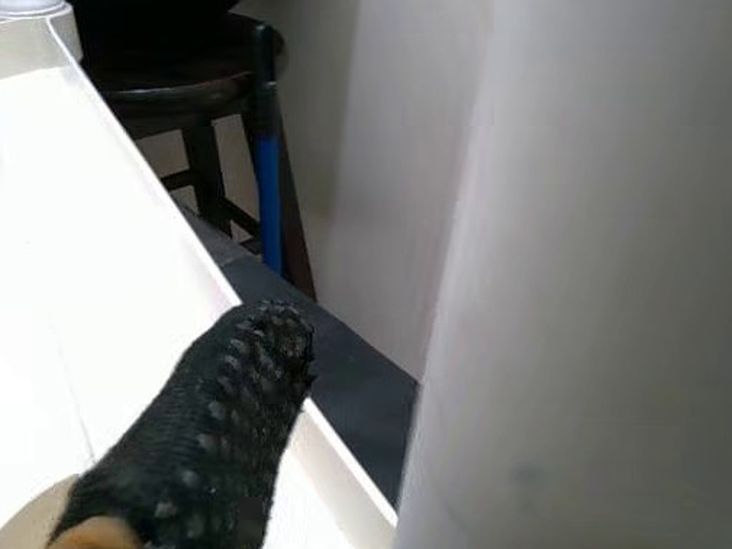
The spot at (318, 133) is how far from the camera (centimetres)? About 88.5 centimeters
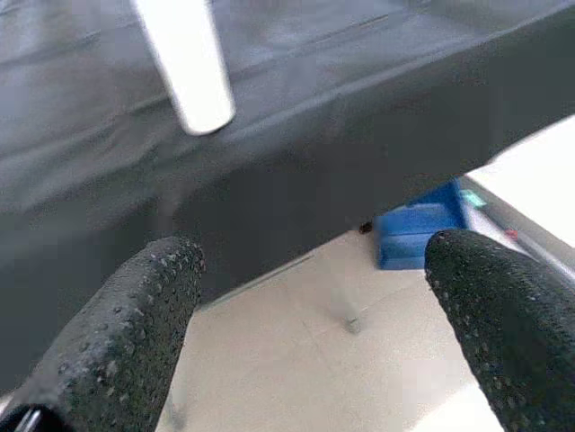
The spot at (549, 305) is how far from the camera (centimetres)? About 6.3 centimeters
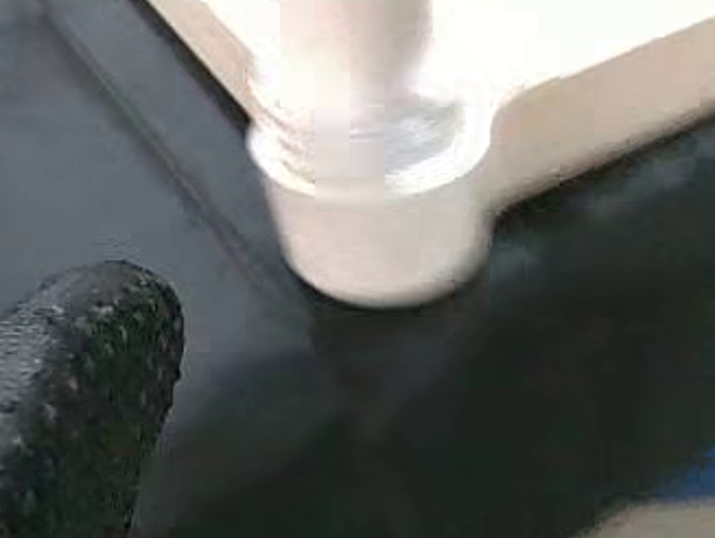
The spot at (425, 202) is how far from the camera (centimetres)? About 18.8 centimeters
